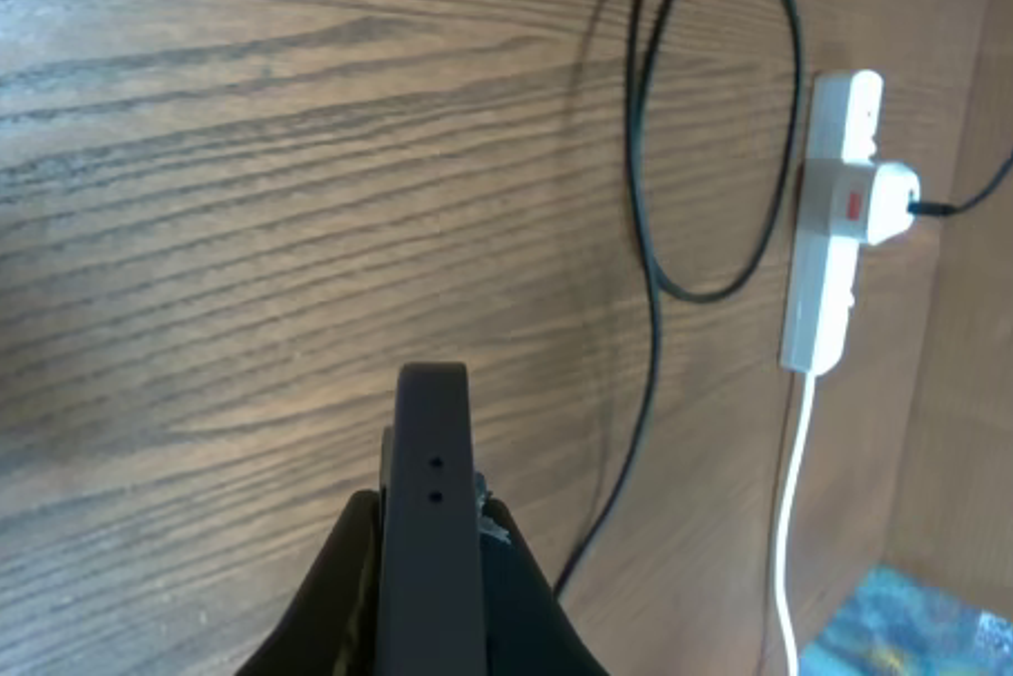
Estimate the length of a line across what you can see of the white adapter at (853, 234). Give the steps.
Actual span ≈ 20.2 cm
Endpoints: (837, 360), (874, 75)
Span in the image = √((874 − 837)² + (360 − 75)²) = 287 px
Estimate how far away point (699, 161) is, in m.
0.390
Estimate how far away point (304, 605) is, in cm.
6.5
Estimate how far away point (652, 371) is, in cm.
36.9
